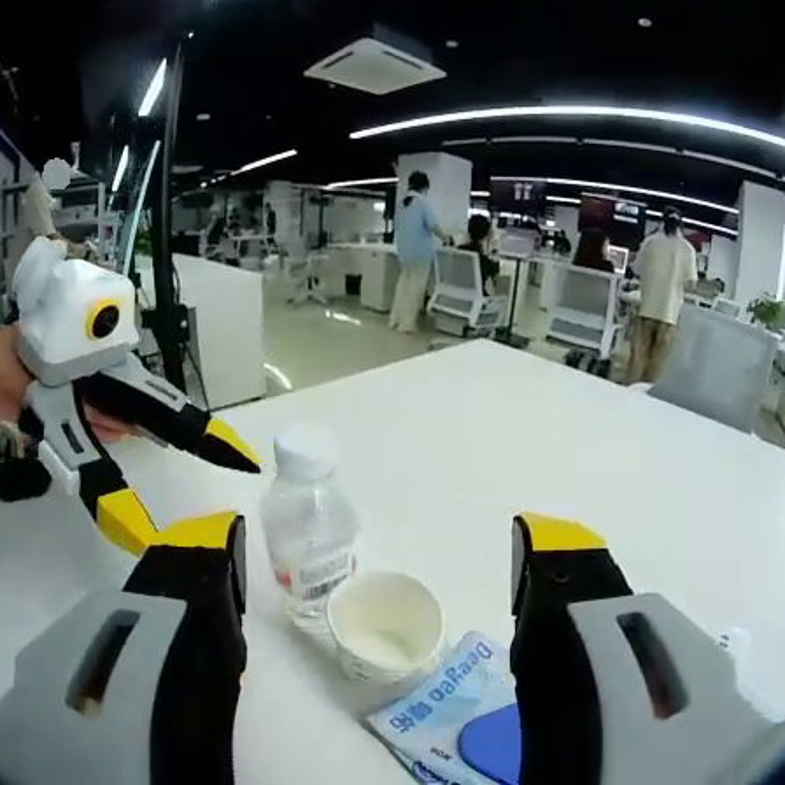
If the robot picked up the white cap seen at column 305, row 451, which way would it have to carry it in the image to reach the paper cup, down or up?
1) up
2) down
2

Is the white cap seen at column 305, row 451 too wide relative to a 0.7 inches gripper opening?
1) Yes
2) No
1

